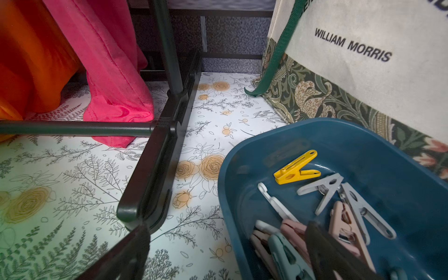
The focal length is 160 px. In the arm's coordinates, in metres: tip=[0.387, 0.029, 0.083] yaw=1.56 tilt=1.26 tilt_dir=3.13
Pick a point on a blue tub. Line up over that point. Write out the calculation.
Blue tub: pixel (406, 194)
Where the gripper would land: (227, 258)
Offset right in the image: about 0.159 m
Offset up in the image: about 0.036 m
Image right, in the arm's axes = (cos(yaw), sin(yaw)) = (cos(1.56), sin(1.56)) = (0.011, 1.000)
Image up, in the arm's axes = (-sin(yaw), cos(yaw)) = (-1.000, 0.011)
Move = offset right * image right + offset up * image up = 0.159 * (0.011, 1.000) + 0.036 * (-1.000, 0.011) = (-0.034, 0.159) m
New position = tip + move = (0.387, 0.029) + (-0.034, 0.159) = (0.353, 0.188) m
Distance to move = sqrt((-0.034)^2 + 0.159^2) = 0.163 m
Lined up already (within 0.02 m)? 0.163 >= 0.02, so no
